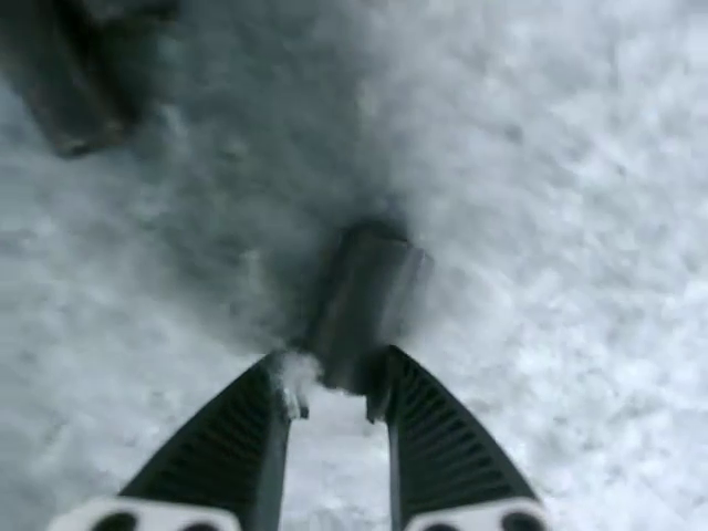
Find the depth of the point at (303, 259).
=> around 11.6 cm
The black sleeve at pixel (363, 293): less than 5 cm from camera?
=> nope
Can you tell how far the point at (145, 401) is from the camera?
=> around 12.6 cm
